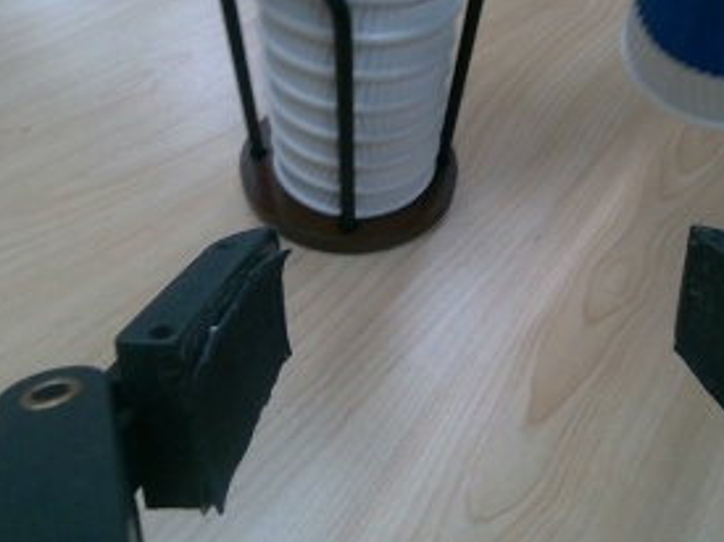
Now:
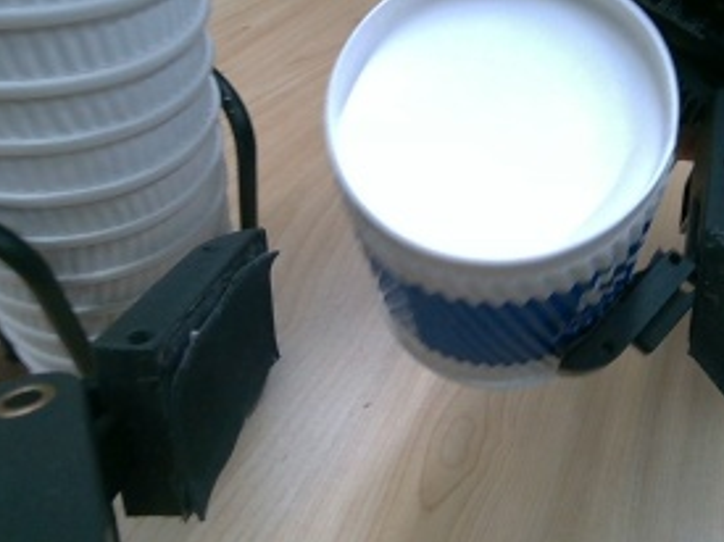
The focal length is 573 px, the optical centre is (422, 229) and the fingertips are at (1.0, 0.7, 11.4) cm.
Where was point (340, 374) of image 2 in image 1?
[517, 208]
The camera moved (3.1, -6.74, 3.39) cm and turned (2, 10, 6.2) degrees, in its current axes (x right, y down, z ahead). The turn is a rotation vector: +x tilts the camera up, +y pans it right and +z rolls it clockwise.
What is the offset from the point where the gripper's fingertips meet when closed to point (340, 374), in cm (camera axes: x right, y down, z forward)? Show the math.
Same point in image 1: (517, 208)
Lens distortion: small
Corrected for the turn = (517, 208) rotated by (-2, -10, -6.2) degrees = (415, 224)
Shift in y = 224 - 374 = -150 px
Pixels from centre = 224 - 229 = -5 px
Depth = (focal length * move down - pixels from centre * move ahead) / shift = (573 * (-6.74) - (-5) * 3.39) / (-150) = (-3862.02 - (-16.95)) / (-150) = -3845.07 / (-150) = 25.6 cm
Right of the camera = (x - centre x) * depth / focal length = (340 - 422) * 25.6 / 573 = -3.7 cm
Down from the camera = (y - centre y) * depth / focal length = (374 - 229) * 25.6 / 573 = 6.5 cm
From the fingertips = (right, down, depth) - fingertips = (-3.7, 6.5, 25.6) - (1.0, 0.7, 11.4) = (-4.7, 5.8, 14.2) cm
Would the fingertips close on that exact spot? no
